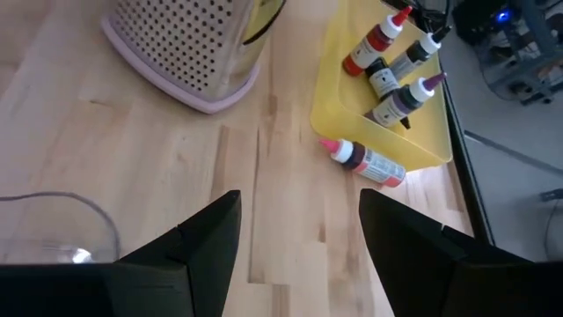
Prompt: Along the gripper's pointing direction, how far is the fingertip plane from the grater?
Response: roughly 15.8 cm

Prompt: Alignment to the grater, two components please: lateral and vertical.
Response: 8.6 cm left, 6.2 cm up

